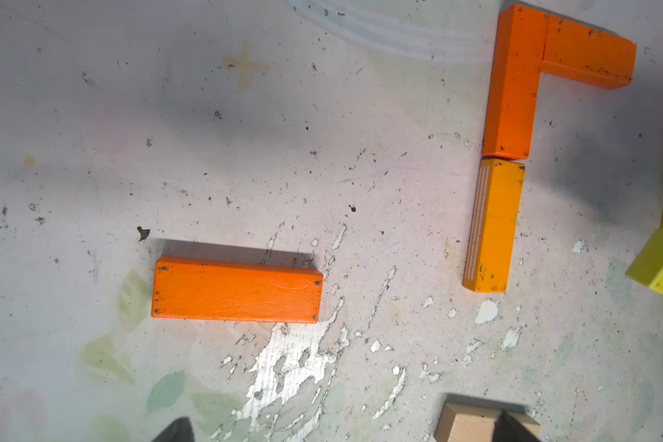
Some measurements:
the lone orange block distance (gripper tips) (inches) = 4.2
